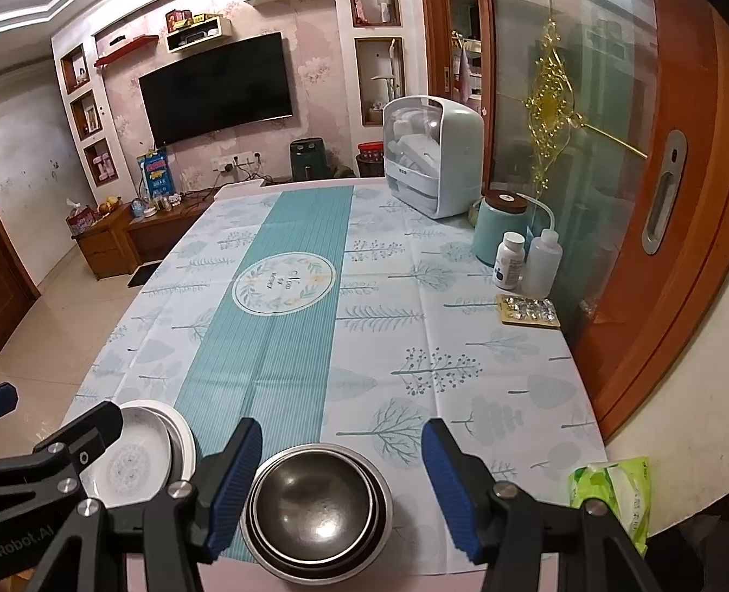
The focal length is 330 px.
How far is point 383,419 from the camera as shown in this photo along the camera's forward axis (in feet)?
1.196

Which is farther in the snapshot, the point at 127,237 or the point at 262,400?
the point at 127,237

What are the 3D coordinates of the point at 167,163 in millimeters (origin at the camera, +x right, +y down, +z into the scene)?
(-1373, -1002, 1951)

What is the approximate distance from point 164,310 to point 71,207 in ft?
7.583

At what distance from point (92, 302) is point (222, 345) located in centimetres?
222.7

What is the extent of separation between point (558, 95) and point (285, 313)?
0.605 meters

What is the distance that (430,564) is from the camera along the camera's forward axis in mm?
232

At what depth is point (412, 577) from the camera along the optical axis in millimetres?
222

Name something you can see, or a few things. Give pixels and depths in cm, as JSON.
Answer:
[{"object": "plates", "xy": [145, 455], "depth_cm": 30.7}, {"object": "steel bowls", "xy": [319, 507], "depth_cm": 23.6}, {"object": "teal canister", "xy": [500, 227], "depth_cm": 54.6}, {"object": "white dish cabinet", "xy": [433, 157], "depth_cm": 68.6}]

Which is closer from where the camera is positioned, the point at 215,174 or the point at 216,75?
the point at 216,75

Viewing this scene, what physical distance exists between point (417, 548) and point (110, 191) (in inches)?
111.54

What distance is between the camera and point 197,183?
2088mm

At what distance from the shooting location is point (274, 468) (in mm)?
254

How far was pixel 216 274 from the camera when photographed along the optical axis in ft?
2.057

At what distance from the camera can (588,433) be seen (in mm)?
322

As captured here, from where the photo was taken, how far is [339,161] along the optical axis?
2034 millimetres

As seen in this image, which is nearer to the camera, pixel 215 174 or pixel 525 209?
pixel 525 209

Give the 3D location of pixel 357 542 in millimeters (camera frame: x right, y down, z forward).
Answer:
(-2, 188, 205)
